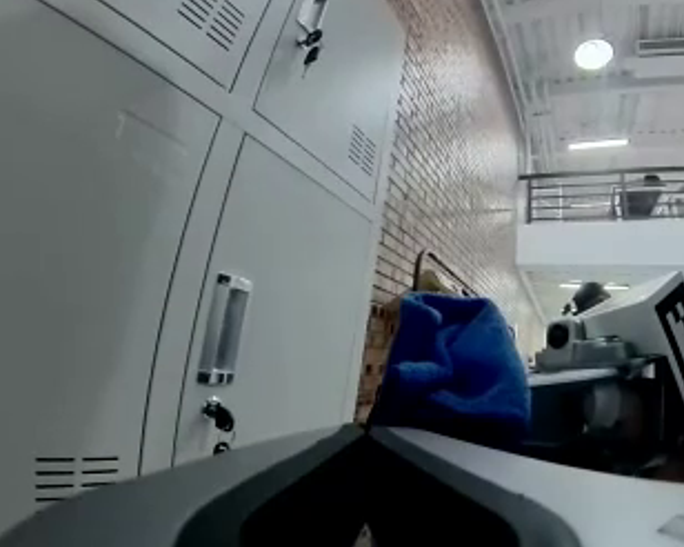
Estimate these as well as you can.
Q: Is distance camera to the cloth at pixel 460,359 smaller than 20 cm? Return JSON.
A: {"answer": true}
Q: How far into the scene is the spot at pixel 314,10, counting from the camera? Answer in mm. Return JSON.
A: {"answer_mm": 406}
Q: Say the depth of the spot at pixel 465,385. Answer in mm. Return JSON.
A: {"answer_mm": 116}
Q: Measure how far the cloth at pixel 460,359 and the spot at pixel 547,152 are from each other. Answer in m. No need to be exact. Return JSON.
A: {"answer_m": 6.31}
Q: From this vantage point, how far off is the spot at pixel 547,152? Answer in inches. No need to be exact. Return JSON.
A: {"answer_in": 195}
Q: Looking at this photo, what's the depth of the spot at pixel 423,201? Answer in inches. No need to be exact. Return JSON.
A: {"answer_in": 73}
